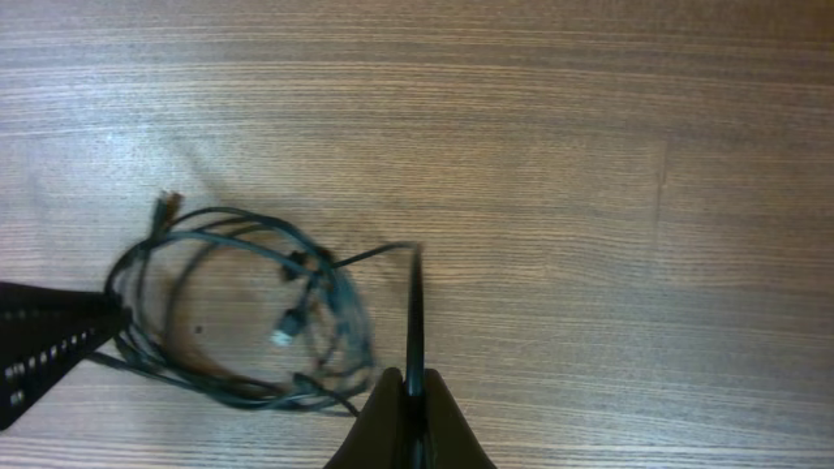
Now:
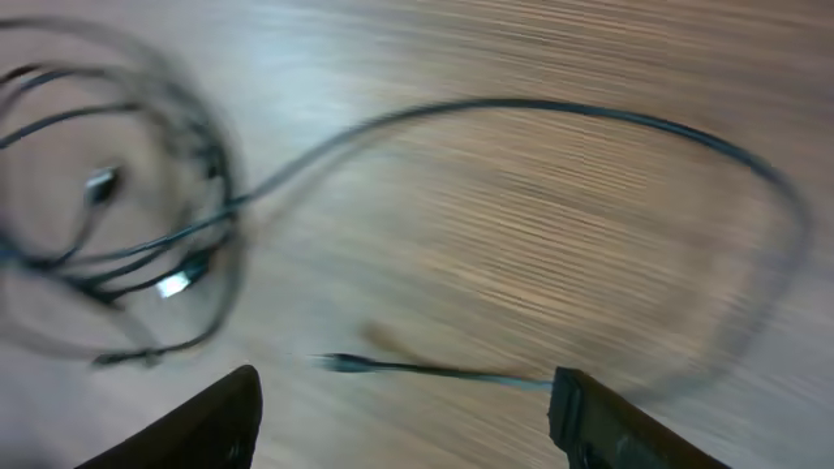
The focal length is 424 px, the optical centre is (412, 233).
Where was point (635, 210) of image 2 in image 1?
[484, 201]
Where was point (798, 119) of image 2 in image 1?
[544, 134]
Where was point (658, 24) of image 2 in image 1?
[465, 97]
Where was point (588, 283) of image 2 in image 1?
[472, 251]
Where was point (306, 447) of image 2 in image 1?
[317, 441]
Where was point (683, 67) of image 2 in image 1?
[484, 117]
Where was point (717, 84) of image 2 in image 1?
[503, 123]
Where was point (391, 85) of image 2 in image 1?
[314, 161]
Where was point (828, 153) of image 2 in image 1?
[562, 148]
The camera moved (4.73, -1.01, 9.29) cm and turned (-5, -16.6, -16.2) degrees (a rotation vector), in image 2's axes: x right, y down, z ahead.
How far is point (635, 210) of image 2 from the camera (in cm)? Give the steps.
Match in image 1: (484, 201)
Lens distortion: small
Corrected for the turn = (484, 201) rotated by (5, 16.6, 16.2) degrees = (633, 201)
Parallax in y = 201 - 210 = -9 px, too small to triangulate
Estimated depth: about 17.5 cm
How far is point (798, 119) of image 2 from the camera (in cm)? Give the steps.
Match in image 1: (544, 134)
Lens distortion: small
Corrected for the turn = (544, 134) rotated by (5, 16.6, 16.2) degrees = (735, 143)
Parallax in x = 735 - 798 = -63 px
Pixels from centre = 735 - 412 = 323 px
Depth = (focal length * move right - pixels from centre * move ahead) / parallax = (424 * 4.73 - 323 * 9.29) / (-63) = (2005.52 - 3000.67) / (-63) = -995.15 / (-63) = 15.8 cm
